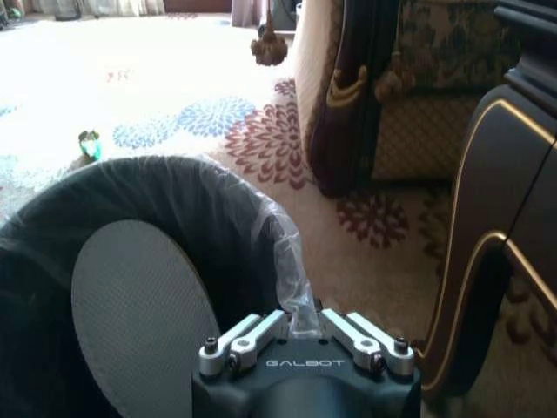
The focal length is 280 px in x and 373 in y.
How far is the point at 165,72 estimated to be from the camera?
168.5cm

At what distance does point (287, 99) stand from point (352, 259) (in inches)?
33.69

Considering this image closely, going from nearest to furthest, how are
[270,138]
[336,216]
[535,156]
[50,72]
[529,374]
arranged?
1. [535,156]
2. [529,374]
3. [336,216]
4. [270,138]
5. [50,72]

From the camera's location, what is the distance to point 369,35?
2.266ft

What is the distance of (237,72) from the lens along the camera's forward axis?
5.460 ft

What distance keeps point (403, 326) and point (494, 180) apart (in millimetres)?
347

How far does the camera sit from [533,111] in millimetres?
288

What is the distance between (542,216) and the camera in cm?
28.4

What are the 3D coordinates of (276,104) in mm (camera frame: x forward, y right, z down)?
(1366, -23, -398)

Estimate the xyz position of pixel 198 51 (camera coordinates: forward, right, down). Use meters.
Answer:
(1.952, -0.568, -0.846)

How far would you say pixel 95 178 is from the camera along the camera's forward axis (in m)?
0.21

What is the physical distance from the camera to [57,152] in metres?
1.09

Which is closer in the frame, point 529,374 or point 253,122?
point 529,374

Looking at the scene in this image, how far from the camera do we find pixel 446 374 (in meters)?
0.45

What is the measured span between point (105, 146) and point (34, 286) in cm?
108.1

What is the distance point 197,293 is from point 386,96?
64.3 centimetres

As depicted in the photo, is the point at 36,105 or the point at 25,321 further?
the point at 36,105

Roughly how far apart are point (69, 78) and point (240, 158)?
1.30 metres

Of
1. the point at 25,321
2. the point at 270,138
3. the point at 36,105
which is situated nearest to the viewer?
the point at 25,321

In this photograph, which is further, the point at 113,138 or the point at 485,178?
the point at 113,138

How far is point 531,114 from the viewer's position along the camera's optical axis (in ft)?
0.95

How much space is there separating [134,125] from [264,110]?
0.58 meters

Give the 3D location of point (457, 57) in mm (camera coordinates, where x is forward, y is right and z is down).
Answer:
(672, 421, -283)
